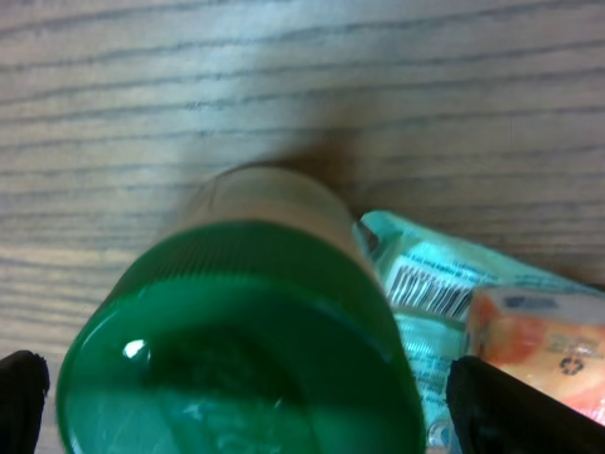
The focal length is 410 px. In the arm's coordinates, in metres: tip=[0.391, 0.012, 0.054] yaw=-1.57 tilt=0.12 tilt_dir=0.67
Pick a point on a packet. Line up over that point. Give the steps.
Packet: at (574, 342)
Where the gripper would land: (267, 266)
Offset right in the picture ≈ 0.084 m
Offset up in the picture ≈ -0.001 m
Picture right, in the arm's axes = (cos(yaw), sin(yaw)) = (cos(-1.57), sin(-1.57)) = (0.001, -1.000)
Picture up, in the arm's axes = (-sin(yaw), cos(yaw)) = (1.000, 0.001)
Move = offset right * picture right + offset up * picture up = 0.084 * (0.001, -1.000) + (-0.001) * (1.000, 0.001) = (-0.001, -0.084) m
Goal = tip + move = (0.391, 0.012) + (-0.001, -0.084) = (0.390, -0.072) m
Length of the move = sqrt((-0.001)^2 + (-0.084)^2) = 0.084 m
Lined up to begin with (within 0.02 m)? 0.084 >= 0.02, so no
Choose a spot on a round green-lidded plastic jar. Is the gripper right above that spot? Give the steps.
Round green-lidded plastic jar: at (237, 357)
Where the gripper would land: (267, 266)
Offset right in the picture ≈ -0.001 m
Offset up in the picture ≈ 0.022 m (as if seen from straight overhead; perspective puts the point's pixel below the landing spot)
Picture right, in the arm's axes = (cos(yaw), sin(yaw)) = (cos(-1.57), sin(-1.57)) = (0.001, -1.000)
Picture up, in the arm's axes = (-sin(yaw), cos(yaw)) = (1.000, 0.001)
Move = offset right * picture right + offset up * picture up = -0.001 * (0.001, -1.000) + 0.022 * (1.000, 0.001) = (0.022, 0.001) m
Goal = tip + move = (0.391, 0.012) + (0.022, 0.001) = (0.413, 0.013) m
Length of the move = sqrt(0.022^2 + 0.001^2) = 0.022 m
Lined up (within 0.02 m)? 0.022 >= 0.02, so no
